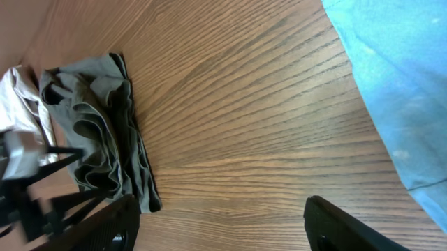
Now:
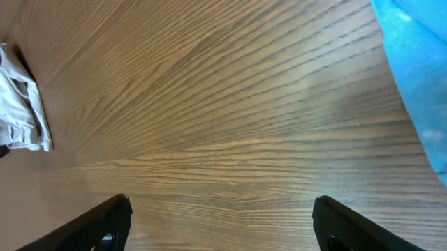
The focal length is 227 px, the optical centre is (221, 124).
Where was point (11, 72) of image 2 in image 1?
[24, 92]
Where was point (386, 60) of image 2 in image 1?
[356, 86]
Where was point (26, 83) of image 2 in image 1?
[37, 102]
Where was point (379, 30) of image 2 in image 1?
[348, 60]
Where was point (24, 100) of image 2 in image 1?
[35, 118]
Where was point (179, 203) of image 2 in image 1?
[177, 219]
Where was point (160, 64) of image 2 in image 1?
[160, 86]
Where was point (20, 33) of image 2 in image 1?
[34, 57]
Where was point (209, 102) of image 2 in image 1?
[204, 121]
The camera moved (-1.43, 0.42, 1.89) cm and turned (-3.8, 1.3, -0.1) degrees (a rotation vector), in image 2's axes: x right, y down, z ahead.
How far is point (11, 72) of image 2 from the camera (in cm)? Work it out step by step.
Same point in image 1: (24, 92)
Lens distortion: small
With the camera's turn undone = (24, 92) rotated by (3.8, -1.3, 0.1) degrees = (12, 75)
Shift in y = 75 − 72 = 3 px, too small to triangulate
Depth by eye ≈ 53.6 cm
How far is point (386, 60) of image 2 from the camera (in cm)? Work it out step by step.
Same point in image 1: (356, 86)
Lens distortion: small
With the camera's turn undone = (356, 86) rotated by (3.8, -1.3, 0.1) degrees = (351, 71)
Shift in x = 351 − 386 = -35 px
Pixels from centre = 351 − 221 = 130 px
Depth = (focal length × move right − pixels from centre × move ahead) / shift = (227 × (-1.43) − 130 × 1.89) / (-35) = (-324.61 − 245.7) / (-35) = -570.31 / (-35) = 16.3 cm
